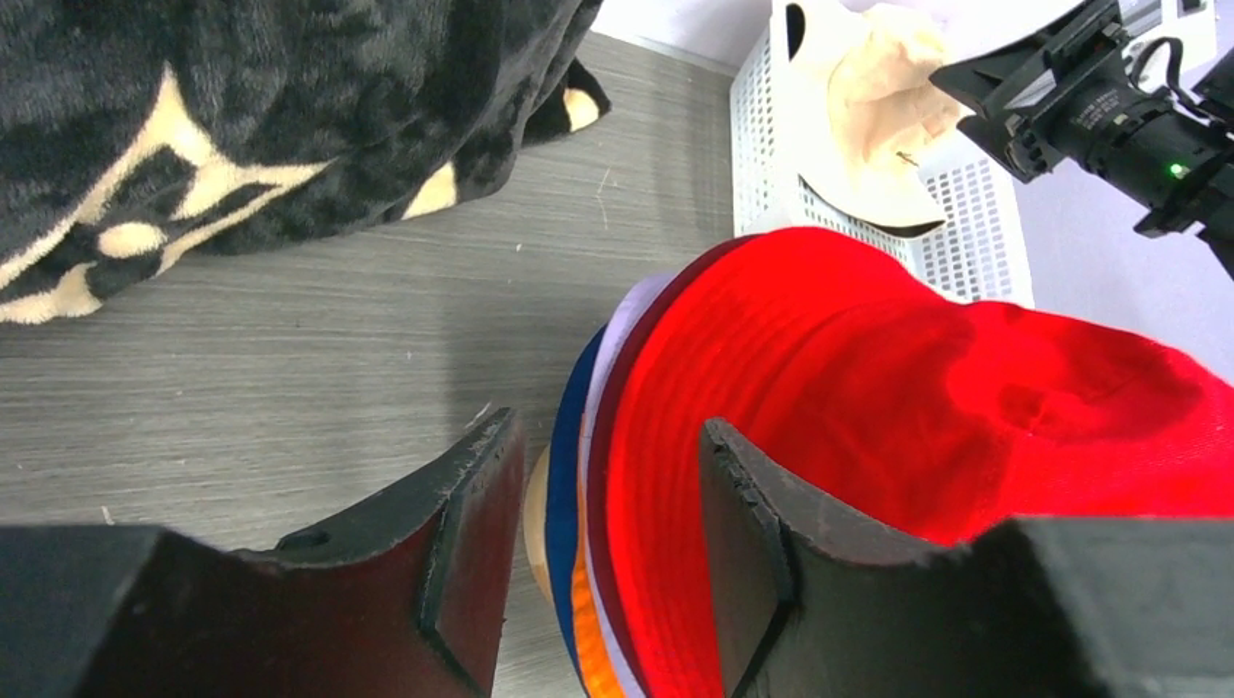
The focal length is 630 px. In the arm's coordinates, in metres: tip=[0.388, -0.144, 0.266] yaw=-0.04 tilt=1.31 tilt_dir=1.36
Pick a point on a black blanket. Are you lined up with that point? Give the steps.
Black blanket: at (229, 127)
Going straight down, the gripper lands at: (373, 529)
Offset right in the image ≈ -0.096 m
Offset up in the image ≈ 0.099 m
Image right, in the arm's axes = (cos(yaw), sin(yaw)) = (cos(-0.04), sin(-0.04)) = (0.999, -0.040)
Image up, in the arm's axes = (-sin(yaw), cos(yaw)) = (0.040, 0.999)
Move = offset right × image right + offset up × image up = -0.096 × (0.999, -0.040) + 0.099 × (0.040, 0.999) = (-0.092, 0.103) m
Target = tip + move = (0.388, -0.144) + (-0.092, 0.103) = (0.296, -0.041) m
Length of the move = √((-0.092)² + 0.103²) = 0.138 m
Lined up (within 0.02 m)? 0.138 ≥ 0.02, so no
